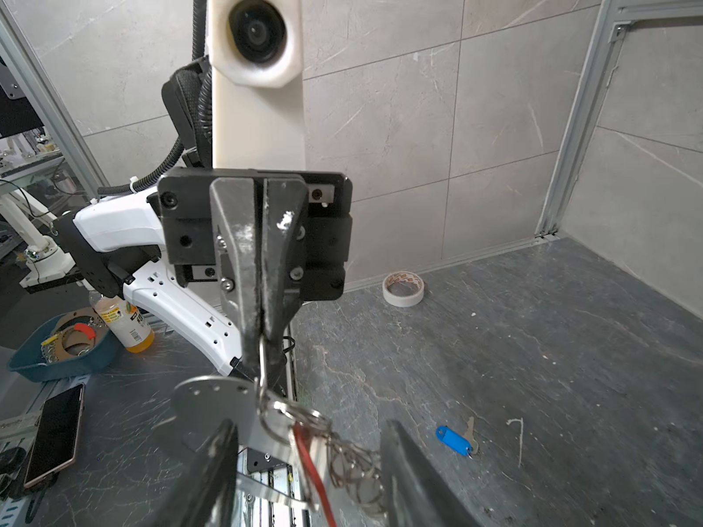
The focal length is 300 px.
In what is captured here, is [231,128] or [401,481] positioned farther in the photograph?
[231,128]

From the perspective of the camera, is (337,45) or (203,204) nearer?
(203,204)

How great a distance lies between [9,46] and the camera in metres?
0.387

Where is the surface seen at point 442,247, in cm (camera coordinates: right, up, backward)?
(23.8, 4.2, -84.7)

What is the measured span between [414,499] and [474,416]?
1.605 ft

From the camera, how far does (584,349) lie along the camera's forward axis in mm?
570

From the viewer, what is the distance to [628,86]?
2.156ft

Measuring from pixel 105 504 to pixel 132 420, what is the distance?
127mm

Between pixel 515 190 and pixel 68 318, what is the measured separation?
1.177 metres

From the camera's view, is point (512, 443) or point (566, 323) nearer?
point (512, 443)

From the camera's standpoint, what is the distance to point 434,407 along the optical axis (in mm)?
504

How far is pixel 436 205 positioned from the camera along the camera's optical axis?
772mm

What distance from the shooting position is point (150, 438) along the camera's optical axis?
48.0 cm

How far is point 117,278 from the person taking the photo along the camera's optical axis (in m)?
0.373

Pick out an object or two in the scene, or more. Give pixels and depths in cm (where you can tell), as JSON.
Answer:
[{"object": "keyring", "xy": [345, 460]}, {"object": "blue key", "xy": [454, 440], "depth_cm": 45.9}, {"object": "red key", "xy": [308, 460]}, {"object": "tape roll", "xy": [402, 289], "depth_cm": 71.3}, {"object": "flat grey tag", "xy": [212, 406]}]

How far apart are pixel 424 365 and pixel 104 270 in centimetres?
53.7

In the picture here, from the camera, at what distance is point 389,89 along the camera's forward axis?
0.601 metres

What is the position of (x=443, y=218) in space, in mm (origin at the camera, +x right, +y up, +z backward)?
(228, 108, -800)
